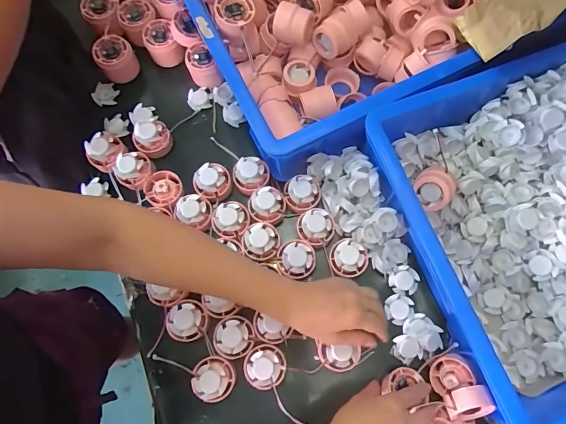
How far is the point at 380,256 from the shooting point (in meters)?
0.546

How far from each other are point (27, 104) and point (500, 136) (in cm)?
62.4

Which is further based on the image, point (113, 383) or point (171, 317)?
point (113, 383)

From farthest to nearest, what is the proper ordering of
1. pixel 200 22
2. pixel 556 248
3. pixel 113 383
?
pixel 113 383 → pixel 200 22 → pixel 556 248

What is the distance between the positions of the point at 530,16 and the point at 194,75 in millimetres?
470

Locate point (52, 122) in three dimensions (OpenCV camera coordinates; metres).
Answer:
(-0.321, -0.125, 0.566)

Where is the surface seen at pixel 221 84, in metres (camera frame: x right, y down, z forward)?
(-0.098, -0.205, 0.638)

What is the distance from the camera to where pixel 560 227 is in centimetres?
48.0

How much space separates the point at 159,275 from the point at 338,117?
0.284m

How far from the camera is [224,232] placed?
56.0cm

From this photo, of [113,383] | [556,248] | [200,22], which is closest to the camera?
[556,248]

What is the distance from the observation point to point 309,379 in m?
0.550

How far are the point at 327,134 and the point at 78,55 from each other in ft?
1.304

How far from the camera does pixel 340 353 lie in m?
0.497

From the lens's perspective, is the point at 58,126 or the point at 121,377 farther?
the point at 121,377

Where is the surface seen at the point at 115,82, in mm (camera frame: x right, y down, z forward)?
(-268, -209, 647)

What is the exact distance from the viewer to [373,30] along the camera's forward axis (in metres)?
0.591

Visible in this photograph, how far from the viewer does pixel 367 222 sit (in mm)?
540

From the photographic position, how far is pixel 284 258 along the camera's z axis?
533 millimetres

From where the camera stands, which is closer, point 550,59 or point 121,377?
point 550,59

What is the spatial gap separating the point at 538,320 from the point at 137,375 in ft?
3.606

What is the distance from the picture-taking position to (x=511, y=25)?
1.526 feet

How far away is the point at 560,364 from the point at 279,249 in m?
0.388
